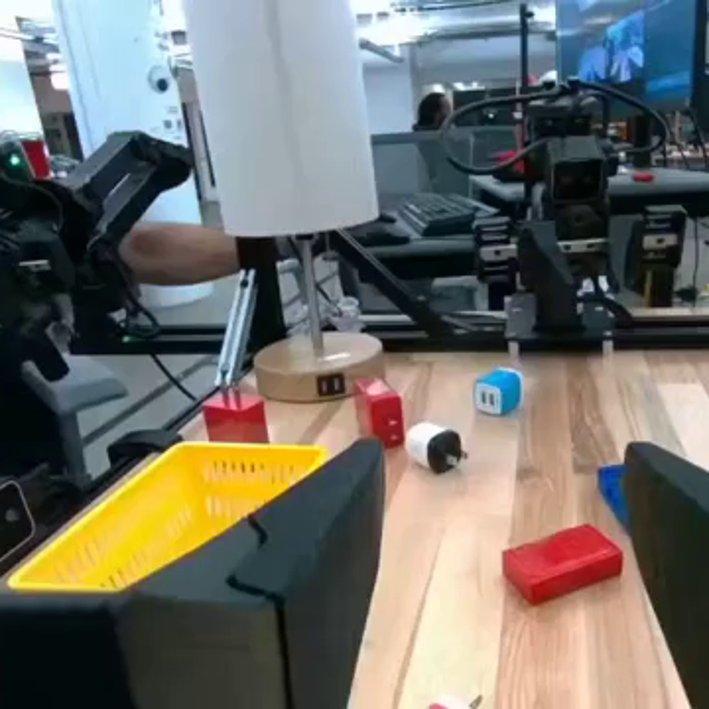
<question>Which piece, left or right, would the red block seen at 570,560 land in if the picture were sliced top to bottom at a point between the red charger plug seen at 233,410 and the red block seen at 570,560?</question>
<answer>right</answer>
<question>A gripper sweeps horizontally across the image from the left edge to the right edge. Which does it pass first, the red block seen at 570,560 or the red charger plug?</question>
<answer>the red charger plug</answer>
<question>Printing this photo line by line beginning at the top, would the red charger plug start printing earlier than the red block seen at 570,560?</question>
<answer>yes</answer>
